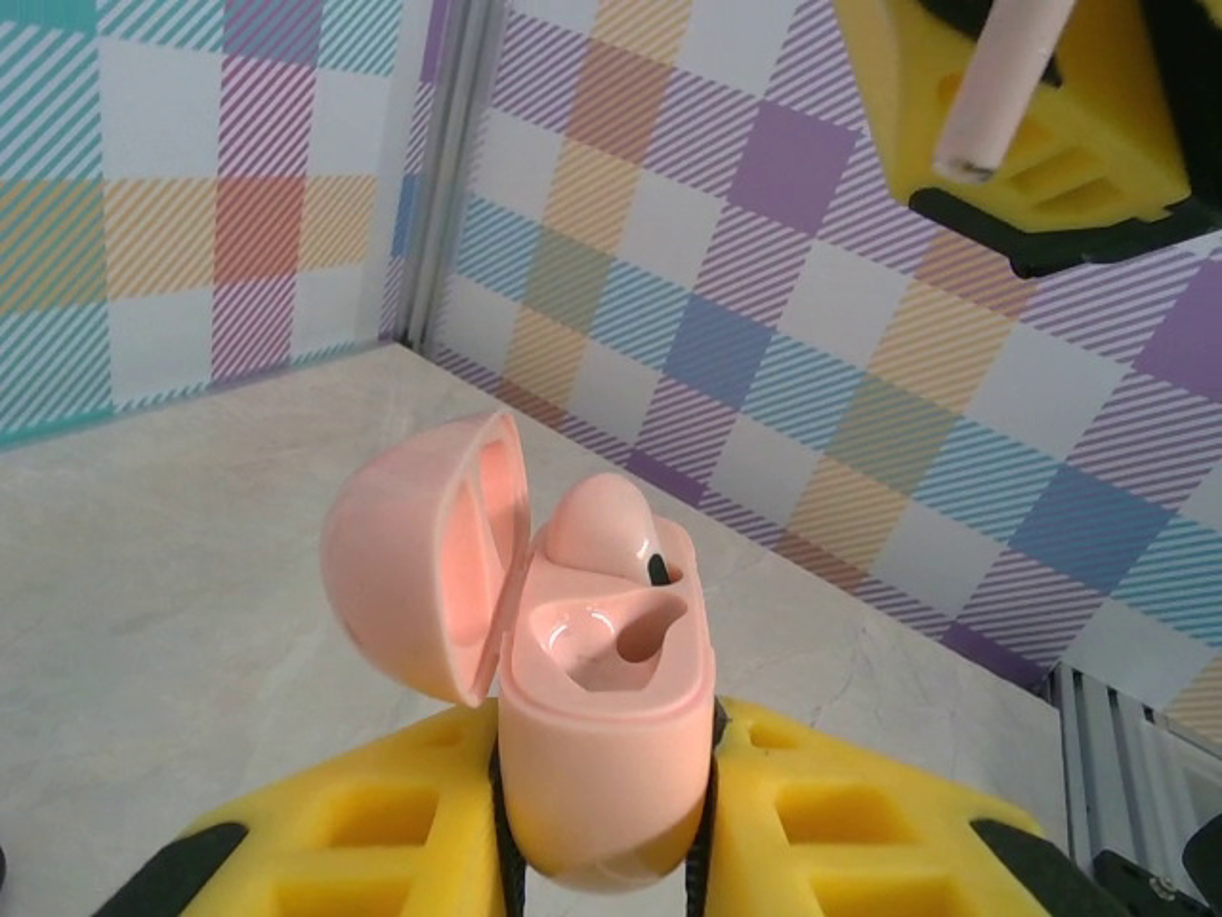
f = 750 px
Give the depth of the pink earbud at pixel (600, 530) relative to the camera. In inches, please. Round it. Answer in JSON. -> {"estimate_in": 3}
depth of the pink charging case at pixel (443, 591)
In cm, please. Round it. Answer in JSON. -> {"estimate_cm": 7}
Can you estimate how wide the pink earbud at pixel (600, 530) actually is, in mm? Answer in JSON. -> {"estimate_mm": 12}
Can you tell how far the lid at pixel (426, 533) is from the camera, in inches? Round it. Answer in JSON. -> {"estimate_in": 3}
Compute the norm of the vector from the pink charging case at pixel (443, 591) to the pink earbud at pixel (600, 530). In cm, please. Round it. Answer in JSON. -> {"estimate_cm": 2}
